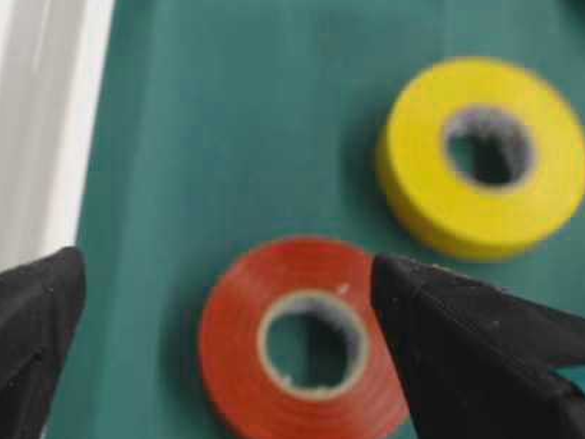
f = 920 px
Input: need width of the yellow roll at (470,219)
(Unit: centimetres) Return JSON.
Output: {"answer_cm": 7.3}
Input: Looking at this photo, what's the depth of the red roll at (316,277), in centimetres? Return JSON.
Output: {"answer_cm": 30.3}
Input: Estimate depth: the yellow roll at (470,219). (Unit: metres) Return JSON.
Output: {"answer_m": 0.315}
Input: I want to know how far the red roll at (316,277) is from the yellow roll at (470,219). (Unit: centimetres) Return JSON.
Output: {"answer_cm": 5.9}
